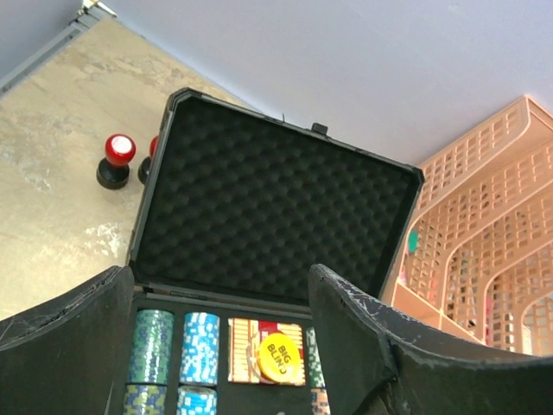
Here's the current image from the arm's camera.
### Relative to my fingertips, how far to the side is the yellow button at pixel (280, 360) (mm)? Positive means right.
52

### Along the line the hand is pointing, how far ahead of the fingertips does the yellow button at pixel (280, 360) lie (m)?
0.067

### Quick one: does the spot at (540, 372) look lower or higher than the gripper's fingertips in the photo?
lower

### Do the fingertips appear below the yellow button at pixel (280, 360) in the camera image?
no

